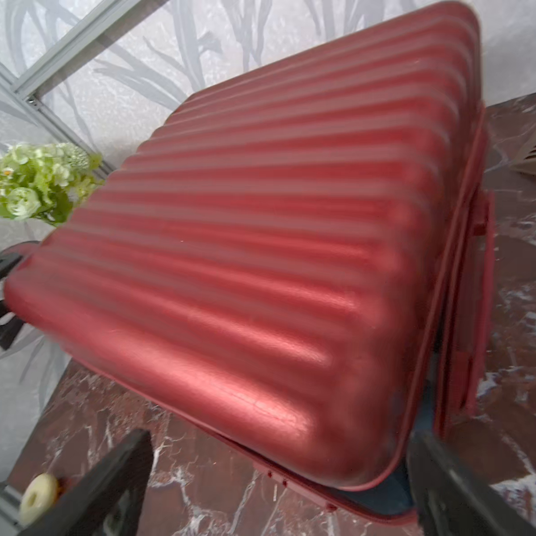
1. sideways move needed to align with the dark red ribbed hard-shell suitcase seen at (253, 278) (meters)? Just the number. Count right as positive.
-0.014
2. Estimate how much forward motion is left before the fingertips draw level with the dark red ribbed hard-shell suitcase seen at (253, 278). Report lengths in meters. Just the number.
0.073
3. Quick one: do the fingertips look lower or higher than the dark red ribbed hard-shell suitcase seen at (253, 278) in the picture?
lower
